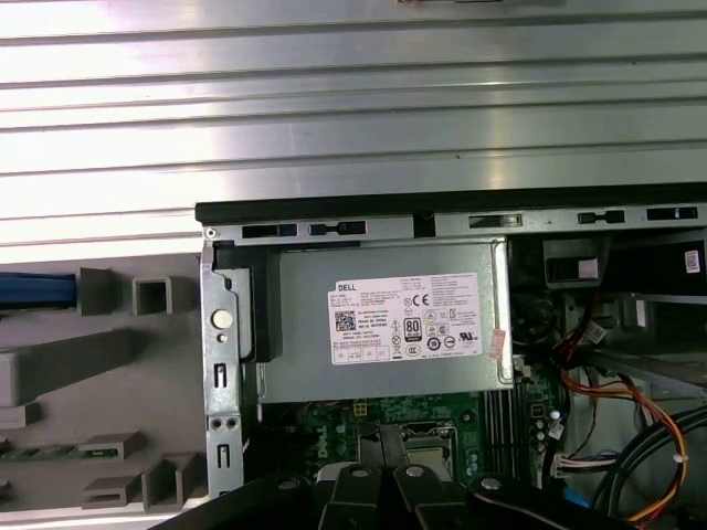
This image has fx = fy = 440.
The distance between the lens and the spot at pixel (339, 260) is 22.2 cm.
Judging by eye, the spot at pixel (581, 401) is 35.8 cm from the camera.
Judging by eye, the spot at pixel (150, 368) is 36.9 cm from the camera.
The distance from the camera to the spot at pixel (655, 200) comes out to 21.8 cm.
The spot at pixel (675, 329) sits 36.9 cm from the camera.
The direct distance between the spot at pixel (65, 278) and the spot at pixel (350, 401) works out to 23.8 cm.
Relative to the camera, the spot at pixel (65, 278) sits at a depth of 32.4 cm.
Looking through the camera, the spot at pixel (350, 401) is about 35.6 cm away.
